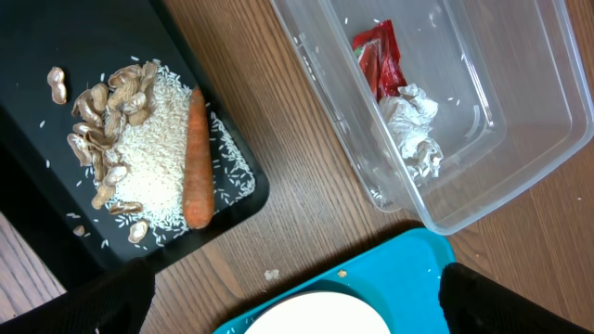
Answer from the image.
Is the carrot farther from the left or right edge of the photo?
right

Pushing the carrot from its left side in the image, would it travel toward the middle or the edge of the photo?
the middle

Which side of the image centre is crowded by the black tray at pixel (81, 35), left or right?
left

